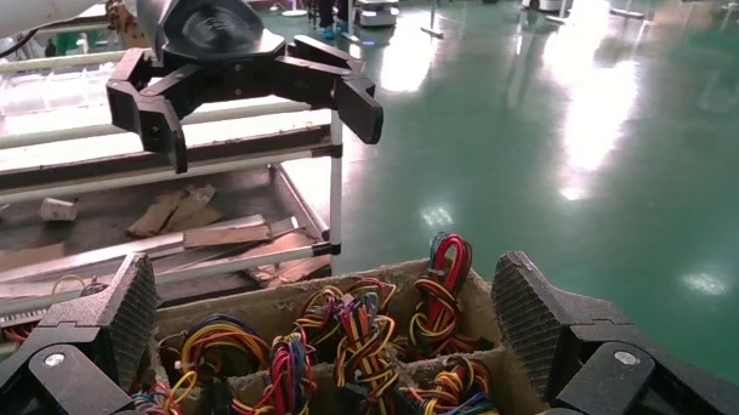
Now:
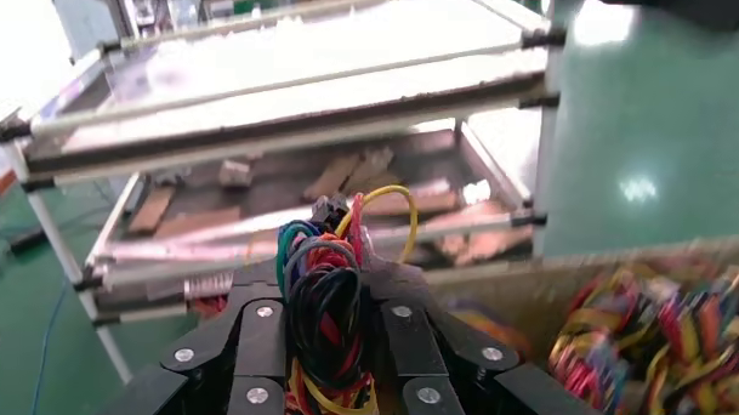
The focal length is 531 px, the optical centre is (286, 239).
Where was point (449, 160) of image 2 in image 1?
[264, 196]
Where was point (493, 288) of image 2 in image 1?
[249, 304]
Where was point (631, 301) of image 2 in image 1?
[329, 307]
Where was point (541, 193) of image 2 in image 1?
[334, 227]
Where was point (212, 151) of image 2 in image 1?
[31, 189]
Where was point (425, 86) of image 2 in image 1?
[232, 135]
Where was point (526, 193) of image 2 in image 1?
[324, 227]
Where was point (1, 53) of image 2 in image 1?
out of view
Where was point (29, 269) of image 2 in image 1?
out of view
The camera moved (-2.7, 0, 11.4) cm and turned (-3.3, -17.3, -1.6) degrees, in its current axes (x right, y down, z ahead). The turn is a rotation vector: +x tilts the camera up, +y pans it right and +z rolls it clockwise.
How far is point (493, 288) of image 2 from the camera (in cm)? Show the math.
Match in image 1: (249, 304)
Lens distortion: small
Corrected for the turn = (249, 304) rotated by (3.3, 17.3, 1.6) degrees = (410, 275)
Disparity in x = 410 - 493 = -83 px
Pixels from centre = 410 - 286 = 124 px
Depth = (focal length * move right - pixels from centre * move ahead) / disparity = (531 * (-2.7) - 124 * 11.4) / (-83) = (-1433.7 - 1413.6) / (-83) = -2847.3 / (-83) = 34.3 cm
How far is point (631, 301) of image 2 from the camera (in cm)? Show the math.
Match in image 1: (329, 307)
Lens distortion: small
Corrected for the turn = (329, 307) rotated by (3.3, 17.3, 1.6) degrees = (497, 283)
Disparity in x = 497 - 631 = -134 px
Pixels from centre = 497 - 286 = 211 px
Depth = (focal length * move right - pixels from centre * move ahead) / disparity = (531 * (-2.7) - 211 * 11.4) / (-134) = (-1433.7 - 2405.4) / (-134) = -3839.1 / (-134) = 28.6 cm
